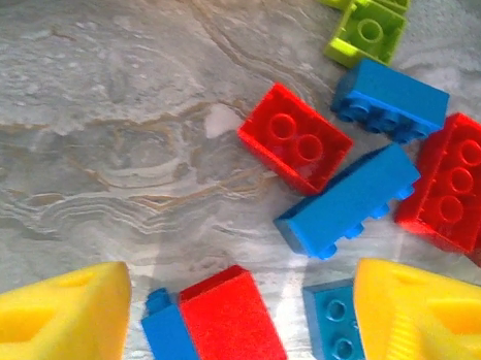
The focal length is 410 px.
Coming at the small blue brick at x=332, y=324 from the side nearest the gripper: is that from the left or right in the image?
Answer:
left
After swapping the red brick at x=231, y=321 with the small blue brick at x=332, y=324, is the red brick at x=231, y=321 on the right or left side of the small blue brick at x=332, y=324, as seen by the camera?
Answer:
right
